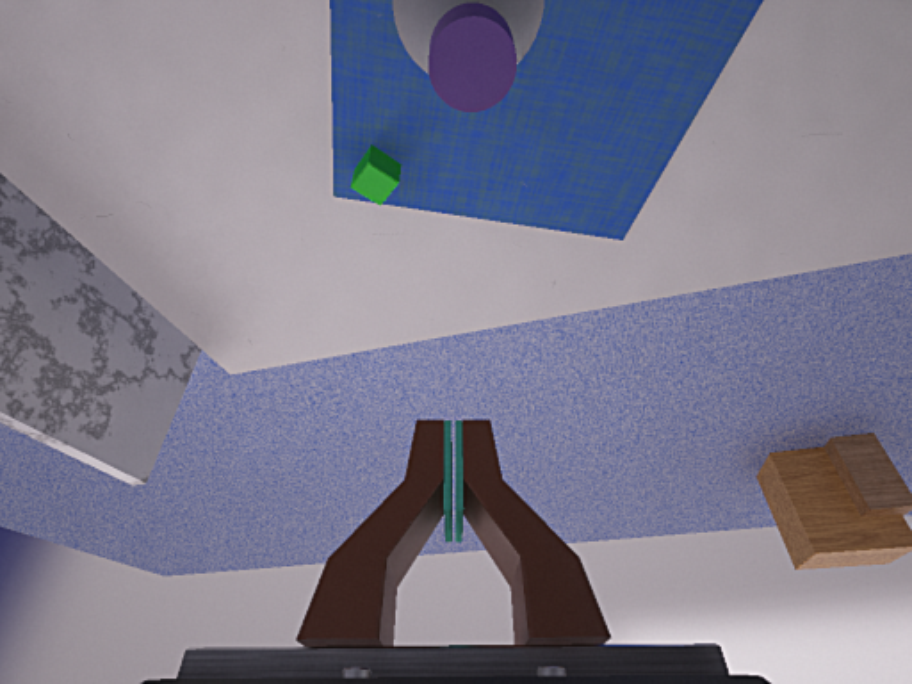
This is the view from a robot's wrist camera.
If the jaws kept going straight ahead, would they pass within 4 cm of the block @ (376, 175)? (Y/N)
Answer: N
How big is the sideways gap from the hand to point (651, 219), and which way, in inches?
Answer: Just about 7.5 in to the right.
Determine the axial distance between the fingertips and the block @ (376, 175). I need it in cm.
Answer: That'd be 28.6 cm.
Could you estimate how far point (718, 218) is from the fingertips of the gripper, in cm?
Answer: 43.5 cm from the fingertips.
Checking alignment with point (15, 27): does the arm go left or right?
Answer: That's left.
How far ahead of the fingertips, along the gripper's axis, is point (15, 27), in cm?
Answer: Around 31.3 cm forward.
